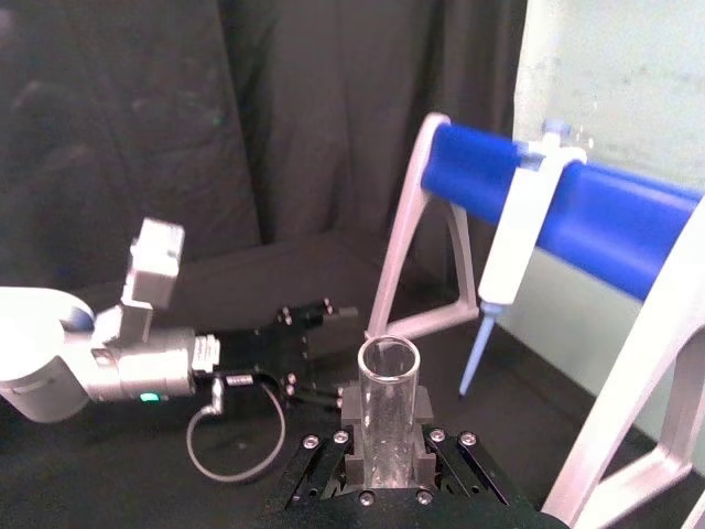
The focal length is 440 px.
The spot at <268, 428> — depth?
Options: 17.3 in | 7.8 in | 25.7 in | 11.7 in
17.3 in
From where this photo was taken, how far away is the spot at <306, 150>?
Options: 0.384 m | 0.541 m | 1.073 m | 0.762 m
0.762 m
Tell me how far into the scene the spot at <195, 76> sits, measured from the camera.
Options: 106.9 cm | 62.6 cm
62.6 cm
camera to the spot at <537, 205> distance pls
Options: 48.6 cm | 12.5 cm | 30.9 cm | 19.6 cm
30.9 cm
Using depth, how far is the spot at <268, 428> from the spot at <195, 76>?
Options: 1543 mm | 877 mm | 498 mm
498 mm
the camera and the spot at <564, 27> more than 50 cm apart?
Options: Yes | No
Yes
